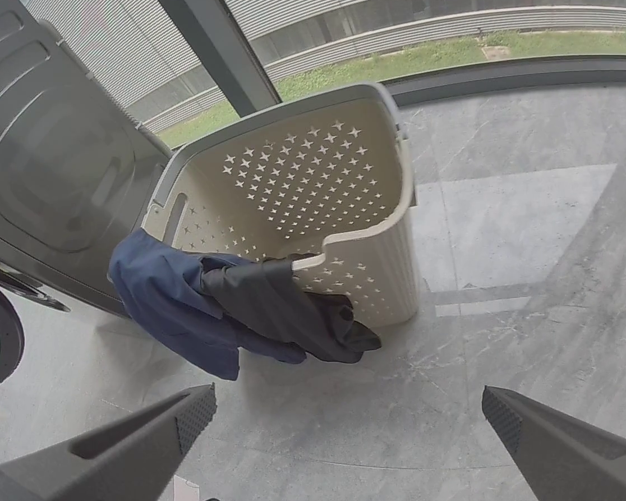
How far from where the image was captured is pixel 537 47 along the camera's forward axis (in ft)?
2.017

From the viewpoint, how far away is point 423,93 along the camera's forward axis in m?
0.768

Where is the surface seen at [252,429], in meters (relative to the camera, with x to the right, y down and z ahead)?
(-0.132, 0.372, 0.548)

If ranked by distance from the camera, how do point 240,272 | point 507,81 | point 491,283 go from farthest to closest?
point 507,81
point 491,283
point 240,272

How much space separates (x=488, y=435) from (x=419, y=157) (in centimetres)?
64.0

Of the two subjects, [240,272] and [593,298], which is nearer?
[240,272]

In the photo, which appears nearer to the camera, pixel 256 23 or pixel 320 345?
pixel 320 345

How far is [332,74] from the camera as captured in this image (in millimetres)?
834

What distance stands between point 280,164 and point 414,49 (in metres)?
0.615

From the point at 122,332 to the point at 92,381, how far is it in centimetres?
22.2

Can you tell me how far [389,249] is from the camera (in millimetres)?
275

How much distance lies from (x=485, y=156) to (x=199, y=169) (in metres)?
0.649

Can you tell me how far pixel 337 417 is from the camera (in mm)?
498

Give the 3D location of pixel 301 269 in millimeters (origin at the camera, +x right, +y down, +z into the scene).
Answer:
(-12, 19, 299)

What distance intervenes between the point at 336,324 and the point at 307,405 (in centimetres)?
28.1

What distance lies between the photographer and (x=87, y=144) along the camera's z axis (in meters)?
0.464

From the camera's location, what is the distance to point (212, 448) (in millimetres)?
560

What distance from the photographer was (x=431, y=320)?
1.676 feet

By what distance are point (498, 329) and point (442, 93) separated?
69.4cm

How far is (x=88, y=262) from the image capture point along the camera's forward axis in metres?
0.466

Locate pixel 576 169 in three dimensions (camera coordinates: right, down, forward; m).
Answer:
(0.617, -0.191, 0.506)

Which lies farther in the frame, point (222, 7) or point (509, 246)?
point (222, 7)

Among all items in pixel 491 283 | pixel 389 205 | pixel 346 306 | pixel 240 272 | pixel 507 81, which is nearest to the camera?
pixel 240 272
